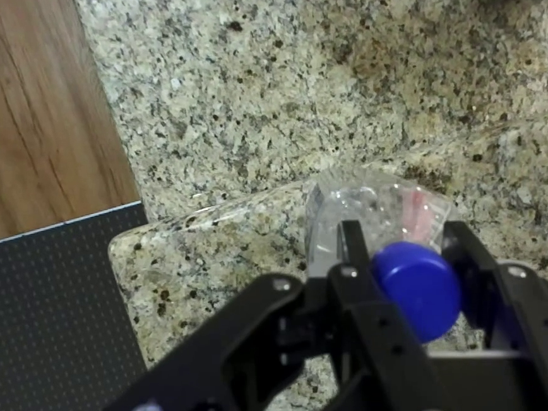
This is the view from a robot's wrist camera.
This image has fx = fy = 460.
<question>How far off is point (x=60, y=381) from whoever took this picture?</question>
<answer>1383 millimeters, roughly.</answer>
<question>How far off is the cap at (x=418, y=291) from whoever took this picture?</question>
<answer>142 millimeters, roughly.</answer>
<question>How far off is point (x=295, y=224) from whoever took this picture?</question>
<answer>342 millimeters, roughly.</answer>
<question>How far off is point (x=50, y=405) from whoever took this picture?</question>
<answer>1393 millimeters, roughly.</answer>
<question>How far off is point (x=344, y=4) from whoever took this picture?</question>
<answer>431 millimeters, roughly.</answer>
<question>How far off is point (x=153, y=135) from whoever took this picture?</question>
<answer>449 millimeters, roughly.</answer>
